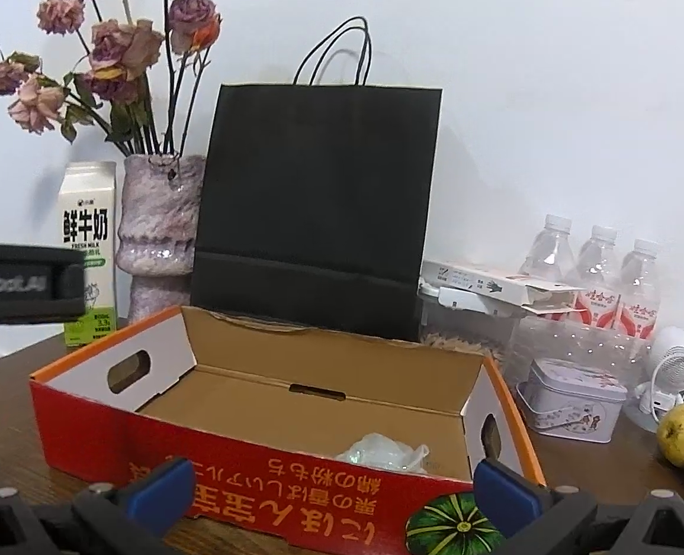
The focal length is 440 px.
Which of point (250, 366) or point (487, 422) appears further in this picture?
point (250, 366)

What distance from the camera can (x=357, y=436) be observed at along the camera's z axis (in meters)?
0.365

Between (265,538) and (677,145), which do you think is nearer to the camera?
(265,538)

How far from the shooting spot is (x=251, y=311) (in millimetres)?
478

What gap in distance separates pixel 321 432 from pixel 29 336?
710 mm

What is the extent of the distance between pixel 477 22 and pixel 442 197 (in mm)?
248

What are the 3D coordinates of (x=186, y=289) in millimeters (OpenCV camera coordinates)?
(-191, 10, 522)

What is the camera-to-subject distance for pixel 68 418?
0.748 feet

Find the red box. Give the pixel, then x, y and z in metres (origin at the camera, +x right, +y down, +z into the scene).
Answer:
(241, 464), at (-0.053, 0.097, 0.211)

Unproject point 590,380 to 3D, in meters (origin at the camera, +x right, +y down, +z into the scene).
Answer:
(0.260, 0.097, 0.397)

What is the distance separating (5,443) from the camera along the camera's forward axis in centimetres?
26.1

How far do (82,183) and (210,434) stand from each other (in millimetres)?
414

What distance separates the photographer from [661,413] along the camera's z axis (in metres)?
0.424

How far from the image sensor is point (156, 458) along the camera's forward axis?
0.727ft

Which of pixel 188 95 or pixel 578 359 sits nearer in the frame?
pixel 578 359

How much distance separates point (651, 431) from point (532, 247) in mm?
278

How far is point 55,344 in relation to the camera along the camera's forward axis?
0.483 metres

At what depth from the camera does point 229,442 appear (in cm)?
21.0
